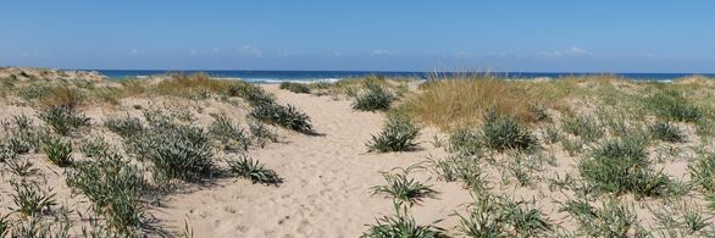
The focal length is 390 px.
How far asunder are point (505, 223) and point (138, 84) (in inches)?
443

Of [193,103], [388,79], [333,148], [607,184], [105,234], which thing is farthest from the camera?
[388,79]

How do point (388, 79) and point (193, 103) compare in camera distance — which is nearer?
point (193, 103)

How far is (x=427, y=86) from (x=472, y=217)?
241 inches

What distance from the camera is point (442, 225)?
11.8ft

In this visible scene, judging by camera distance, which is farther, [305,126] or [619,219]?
[305,126]

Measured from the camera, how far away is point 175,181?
4.38 m

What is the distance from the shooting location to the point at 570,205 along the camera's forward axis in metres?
3.54

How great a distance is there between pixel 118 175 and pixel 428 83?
6.68 m

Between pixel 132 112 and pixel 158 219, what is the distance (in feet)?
18.6

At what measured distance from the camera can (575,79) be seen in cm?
1685

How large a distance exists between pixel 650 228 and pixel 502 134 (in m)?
2.75

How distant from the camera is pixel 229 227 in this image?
140 inches

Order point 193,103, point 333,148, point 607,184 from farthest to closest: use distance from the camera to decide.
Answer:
point 193,103
point 333,148
point 607,184

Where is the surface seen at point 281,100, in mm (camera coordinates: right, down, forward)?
(-2440, -592, 12579)

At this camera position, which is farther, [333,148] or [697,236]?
[333,148]

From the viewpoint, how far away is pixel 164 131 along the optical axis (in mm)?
6592

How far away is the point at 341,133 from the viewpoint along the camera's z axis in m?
8.13

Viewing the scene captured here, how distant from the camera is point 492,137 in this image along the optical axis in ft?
18.8

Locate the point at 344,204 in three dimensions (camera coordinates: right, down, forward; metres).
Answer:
(-0.14, 0.92, 4.23)

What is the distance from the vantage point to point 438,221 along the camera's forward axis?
11.2 ft

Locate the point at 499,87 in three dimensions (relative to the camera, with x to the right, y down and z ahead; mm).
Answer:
(2905, -651, 7971)

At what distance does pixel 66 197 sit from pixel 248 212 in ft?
5.46
